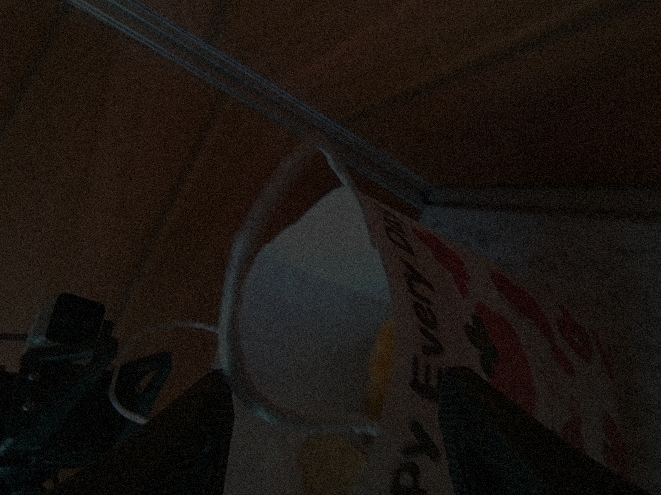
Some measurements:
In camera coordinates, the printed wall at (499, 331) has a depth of 0.204 m.
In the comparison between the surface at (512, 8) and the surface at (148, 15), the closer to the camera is the surface at (512, 8).
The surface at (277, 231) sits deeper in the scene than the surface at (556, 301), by 0.337 m.
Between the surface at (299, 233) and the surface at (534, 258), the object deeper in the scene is the surface at (534, 258).
